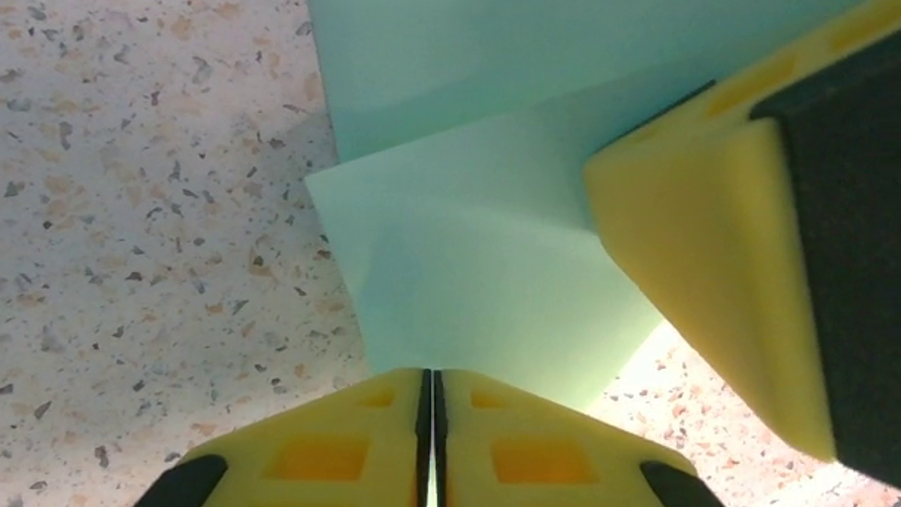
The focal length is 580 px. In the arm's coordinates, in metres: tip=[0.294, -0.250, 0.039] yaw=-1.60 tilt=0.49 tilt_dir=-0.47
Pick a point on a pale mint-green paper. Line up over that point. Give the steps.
Pale mint-green paper: pixel (476, 266)
Going straight down, the gripper lands at: (403, 343)
Error right in the image ≈ 0.016 m
Error up in the image ≈ 0.015 m
Image right, in the arm's axes = (cos(yaw), sin(yaw)) = (cos(-1.60), sin(-1.60)) = (-0.029, -1.000)
Image up, in the arm's axes = (-sin(yaw), cos(yaw)) = (1.000, -0.029)
Move = error right · image right + error up · image up = 0.016 · (-0.029, -1.000) + 0.015 · (1.000, -0.029) = (0.015, -0.016) m
New position = tip + move = (0.294, -0.250) + (0.015, -0.016) = (0.309, -0.266) m
Length of the move = √(0.015² + (-0.016)²) = 0.022 m
Already lined up (within 0.02 m)? 0.022 ≥ 0.02, so no
